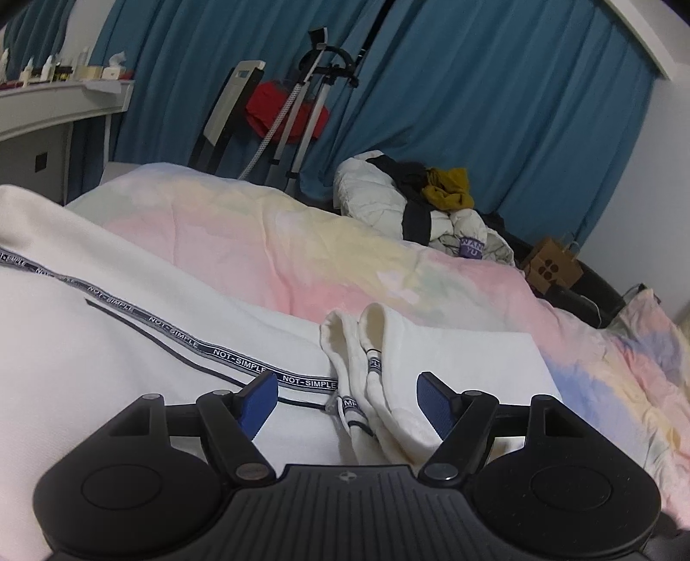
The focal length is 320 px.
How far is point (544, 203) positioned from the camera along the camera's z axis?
4.915 feet

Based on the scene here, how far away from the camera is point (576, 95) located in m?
1.15

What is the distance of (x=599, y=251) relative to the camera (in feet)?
4.85

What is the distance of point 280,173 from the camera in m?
1.42

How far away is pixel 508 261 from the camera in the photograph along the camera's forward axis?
47.92 inches

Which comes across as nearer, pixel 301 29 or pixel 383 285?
pixel 383 285

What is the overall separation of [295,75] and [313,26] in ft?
0.95

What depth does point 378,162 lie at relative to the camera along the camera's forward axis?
138.3 cm

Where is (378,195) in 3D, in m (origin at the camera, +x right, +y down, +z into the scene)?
(0.110, -0.398, 1.164)

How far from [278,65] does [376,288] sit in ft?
4.63

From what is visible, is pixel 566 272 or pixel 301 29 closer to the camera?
pixel 301 29

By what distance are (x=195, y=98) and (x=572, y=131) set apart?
202.2 centimetres

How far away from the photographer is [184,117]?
4.266 feet

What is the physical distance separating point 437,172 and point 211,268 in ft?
3.89

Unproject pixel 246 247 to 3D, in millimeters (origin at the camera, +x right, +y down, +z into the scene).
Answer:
(-133, -69, 396)

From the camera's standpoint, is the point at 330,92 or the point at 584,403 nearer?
the point at 584,403

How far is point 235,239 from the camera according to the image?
1.308 feet

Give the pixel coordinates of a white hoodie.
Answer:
[108,367]
